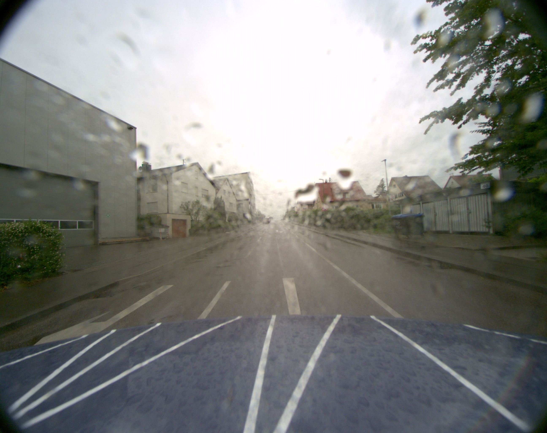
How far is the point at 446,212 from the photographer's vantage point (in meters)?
9.91

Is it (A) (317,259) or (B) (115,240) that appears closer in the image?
(A) (317,259)

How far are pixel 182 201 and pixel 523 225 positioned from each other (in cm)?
2905

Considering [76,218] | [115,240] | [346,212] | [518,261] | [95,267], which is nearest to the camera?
[518,261]

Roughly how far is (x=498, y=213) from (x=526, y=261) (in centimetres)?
347

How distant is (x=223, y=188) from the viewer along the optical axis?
149 feet

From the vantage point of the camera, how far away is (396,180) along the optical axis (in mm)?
46875

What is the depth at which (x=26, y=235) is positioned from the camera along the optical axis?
5.03 meters

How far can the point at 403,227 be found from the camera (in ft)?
32.7

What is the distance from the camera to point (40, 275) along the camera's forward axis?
522 centimetres

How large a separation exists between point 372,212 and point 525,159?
54.3ft

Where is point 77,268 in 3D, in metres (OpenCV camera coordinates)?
(-7.29, 1.84, 7.10)

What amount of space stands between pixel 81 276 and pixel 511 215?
51.9 feet

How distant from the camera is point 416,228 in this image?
9695mm

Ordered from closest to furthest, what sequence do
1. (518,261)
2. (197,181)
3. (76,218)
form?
(518,261), (76,218), (197,181)

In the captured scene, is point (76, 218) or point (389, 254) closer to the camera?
point (389, 254)

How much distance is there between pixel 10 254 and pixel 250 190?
195ft

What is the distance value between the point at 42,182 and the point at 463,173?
907 inches

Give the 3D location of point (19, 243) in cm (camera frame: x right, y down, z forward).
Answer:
(-652, 65, 492)

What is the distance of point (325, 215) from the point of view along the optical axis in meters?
24.1

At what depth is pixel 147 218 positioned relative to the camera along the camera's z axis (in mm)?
18831

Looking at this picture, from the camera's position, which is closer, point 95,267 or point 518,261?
point 518,261

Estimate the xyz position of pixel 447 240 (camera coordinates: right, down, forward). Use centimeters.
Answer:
(805, 103, 897)
